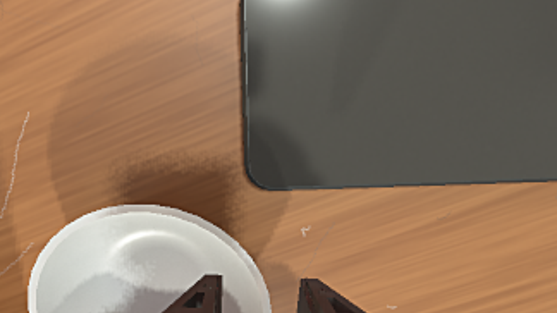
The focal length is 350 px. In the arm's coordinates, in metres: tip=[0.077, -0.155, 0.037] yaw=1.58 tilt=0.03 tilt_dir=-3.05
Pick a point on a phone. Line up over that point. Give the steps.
Phone: at (458, 67)
Spot straight below the gripper: (257, 275)
Offset right in the picture ≈ 0.065 m
Offset up in the picture ≈ 0.072 m
Picture right, in the arm's axes = (cos(yaw), sin(yaw)) = (cos(1.58), sin(1.58)) = (-0.009, 1.000)
Picture up, in the arm's axes = (-sin(yaw), cos(yaw)) = (-1.000, -0.009)
Move = offset right × picture right + offset up × picture up = 0.065 × (-0.009, 1.000) + 0.072 × (-1.000, -0.009) = (-0.073, 0.064) m
New position = tip + move = (0.077, -0.155) + (-0.073, 0.064) = (0.004, -0.091) m
Distance to move = √((-0.073)² + 0.064²) = 0.097 m
Lined up before the move (within 0.02 m)? 0.097 ≥ 0.02, so no
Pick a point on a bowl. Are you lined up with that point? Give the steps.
Bowl: at (134, 282)
Spot straight below the gripper: (257, 275)
Offset right in the picture ≈ -0.051 m
Offset up in the picture ≈ -0.020 m
Picture right, in the arm's axes = (cos(yaw), sin(yaw)) = (cos(1.58), sin(1.58)) = (-0.009, 1.000)
Picture up, in the arm's axes = (-sin(yaw), cos(yaw)) = (-1.000, -0.009)
Move = offset right × picture right + offset up × picture up = -0.051 × (-0.009, 1.000) + (-0.020) × (-1.000, -0.009) = (0.020, -0.051) m
New position = tip + move = (0.077, -0.155) + (0.020, -0.051) = (0.097, -0.206) m
Distance to move = √(0.020² + (-0.051)²) = 0.055 m
Lined up (within 0.02 m)? 0.055 ≥ 0.02, so no
